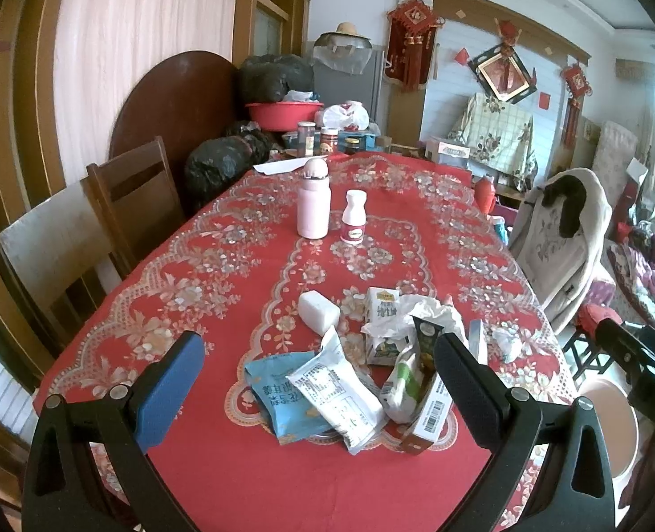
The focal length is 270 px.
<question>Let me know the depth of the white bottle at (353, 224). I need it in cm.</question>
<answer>54.8 centimeters</answer>
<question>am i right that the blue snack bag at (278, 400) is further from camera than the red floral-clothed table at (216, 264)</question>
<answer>No</answer>
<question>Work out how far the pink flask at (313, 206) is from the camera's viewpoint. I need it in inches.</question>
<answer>21.1 inches</answer>
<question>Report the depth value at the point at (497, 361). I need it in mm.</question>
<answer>339 millimeters</answer>
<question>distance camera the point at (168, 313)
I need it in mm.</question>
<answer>374 millimeters</answer>
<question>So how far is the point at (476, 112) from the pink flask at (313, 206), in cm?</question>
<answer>266.4 centimeters</answer>
